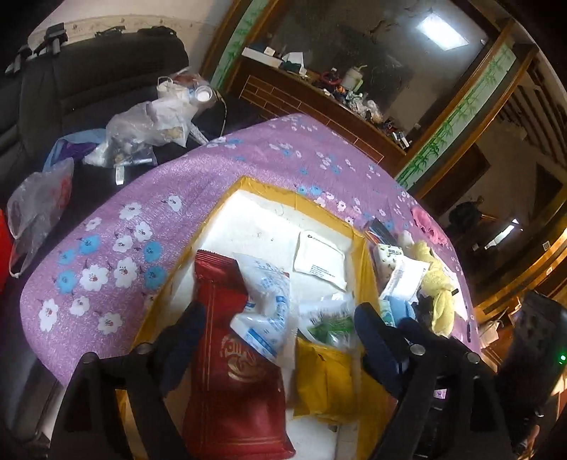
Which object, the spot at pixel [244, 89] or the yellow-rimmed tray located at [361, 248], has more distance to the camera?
spot at pixel [244, 89]
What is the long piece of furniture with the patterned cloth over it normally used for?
Putting things on
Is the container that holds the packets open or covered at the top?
It is open at the top, with the packets inside in plain view.
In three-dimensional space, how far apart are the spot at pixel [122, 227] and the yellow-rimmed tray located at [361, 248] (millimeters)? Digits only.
280
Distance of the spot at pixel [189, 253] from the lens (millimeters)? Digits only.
161
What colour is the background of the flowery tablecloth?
Purple
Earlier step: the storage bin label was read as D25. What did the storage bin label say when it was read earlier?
D25
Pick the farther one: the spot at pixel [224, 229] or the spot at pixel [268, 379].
spot at pixel [224, 229]
